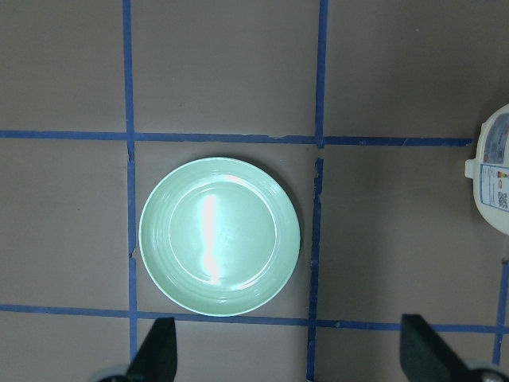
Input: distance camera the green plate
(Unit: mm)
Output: about 479 mm
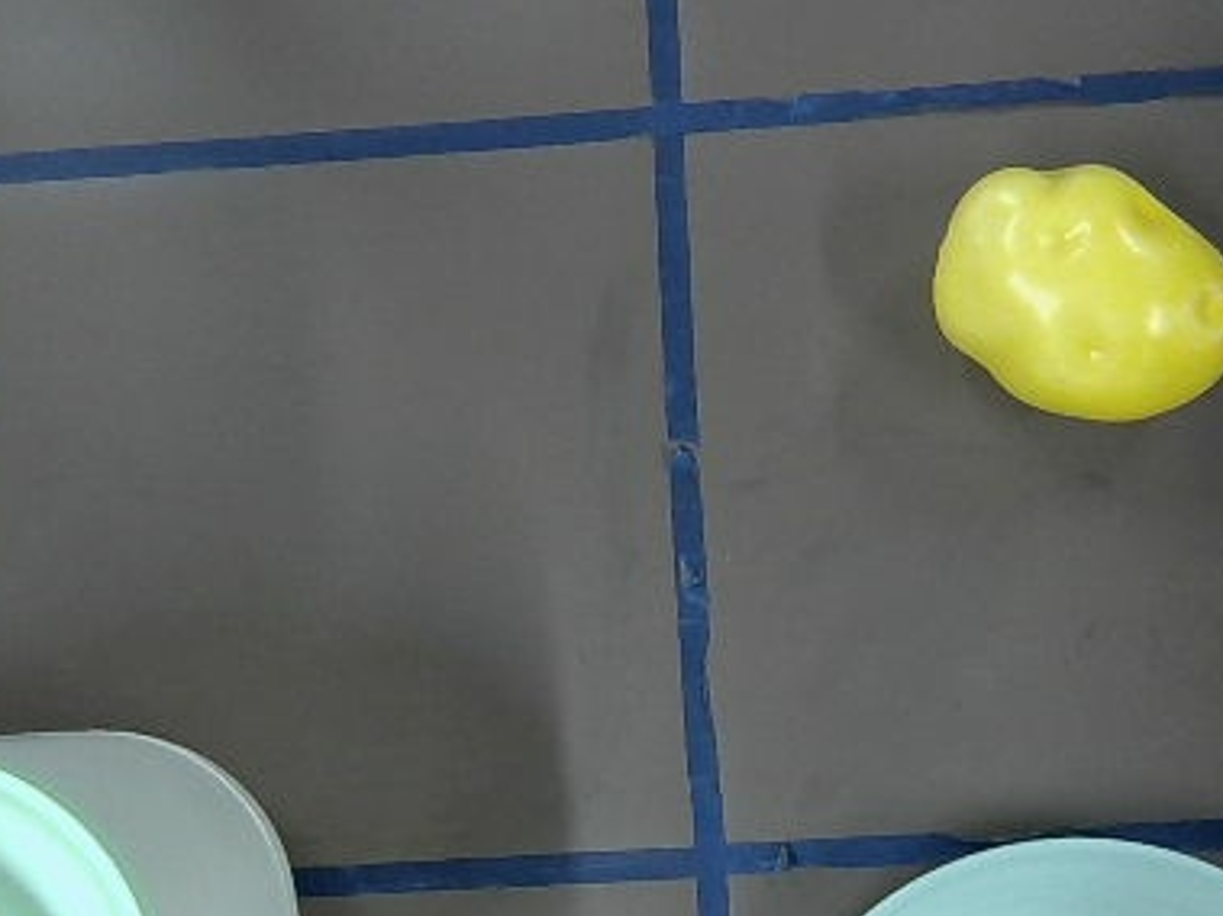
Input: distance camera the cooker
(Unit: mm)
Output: about 354 mm
